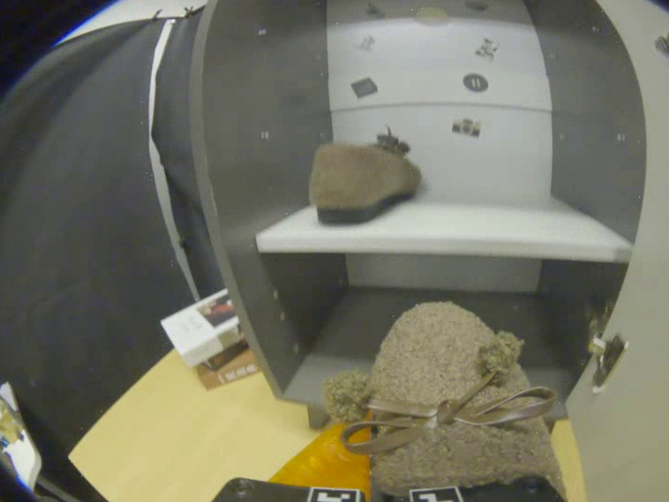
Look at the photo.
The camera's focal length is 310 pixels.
What is the distance between the camera and pixel (457, 118)? Reply in plain English.

Pixel (457, 118) appears at a camera distance of 15.4 inches.

is pixel (566, 336) nearer to camera compared to pixel (259, 391)

Yes.

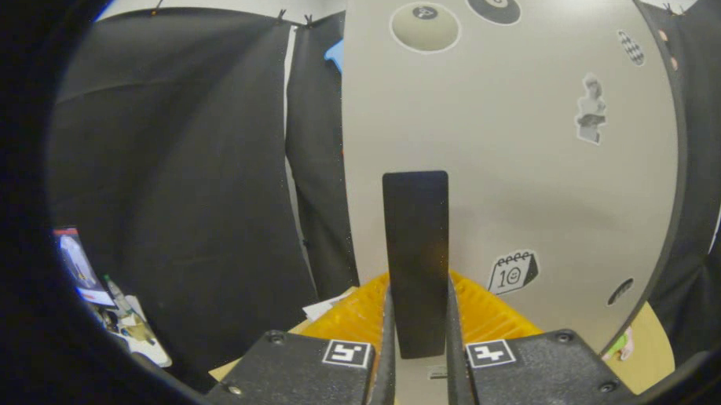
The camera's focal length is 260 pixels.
What is the distance between the camera and pixel (359, 305)? Reply in plain English.

Pixel (359, 305) appears at a camera distance of 4.2 inches.

is pixel (393, 253) nearer to camera compared to pixel (245, 283)

Yes.

